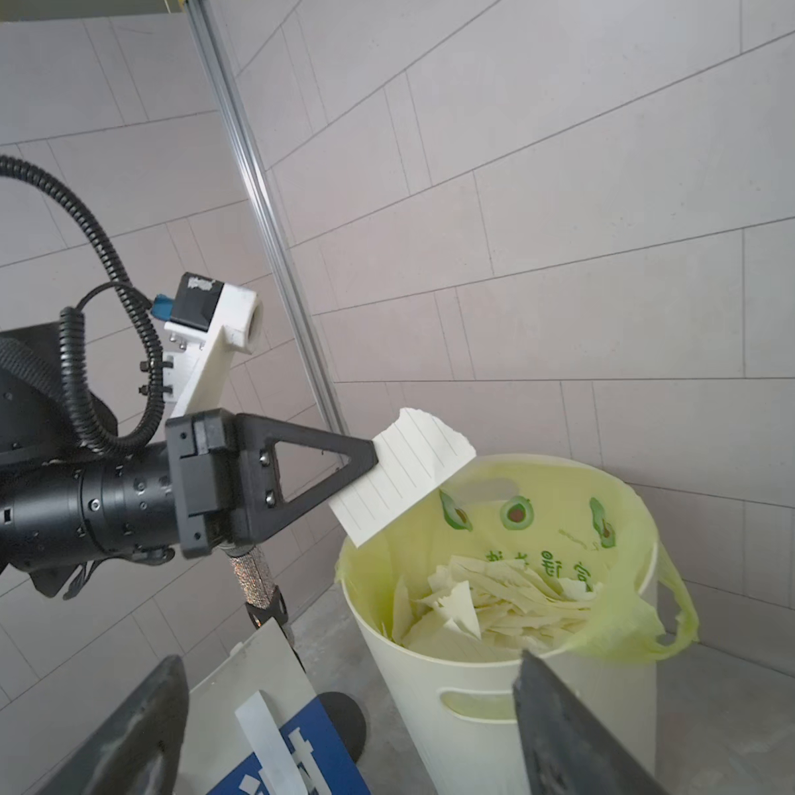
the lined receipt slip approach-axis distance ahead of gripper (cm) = 16.5
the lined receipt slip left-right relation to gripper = right
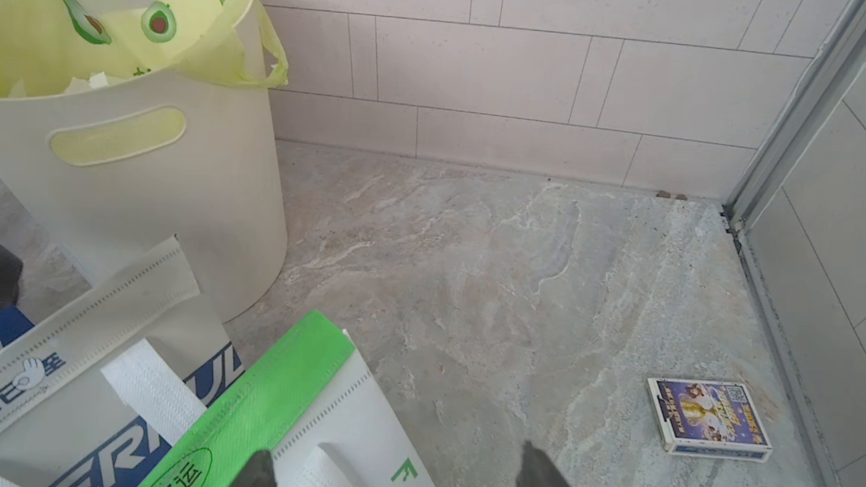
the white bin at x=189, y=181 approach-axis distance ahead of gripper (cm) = 30.0
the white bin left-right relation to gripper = left
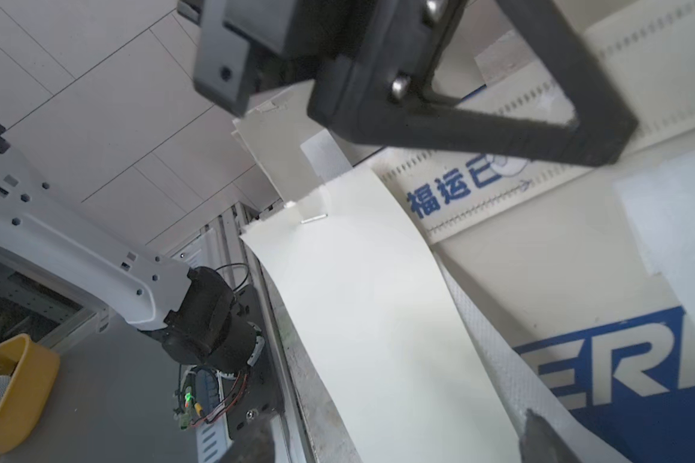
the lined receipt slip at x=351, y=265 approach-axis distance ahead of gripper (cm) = 6.7
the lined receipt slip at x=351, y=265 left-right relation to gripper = left
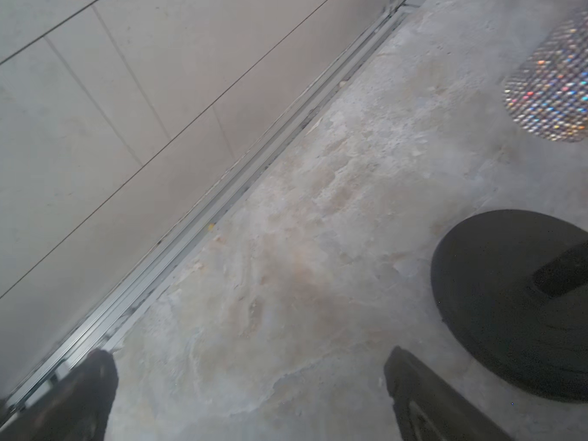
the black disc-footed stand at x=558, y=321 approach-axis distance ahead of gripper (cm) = 5.8
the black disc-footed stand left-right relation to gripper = right
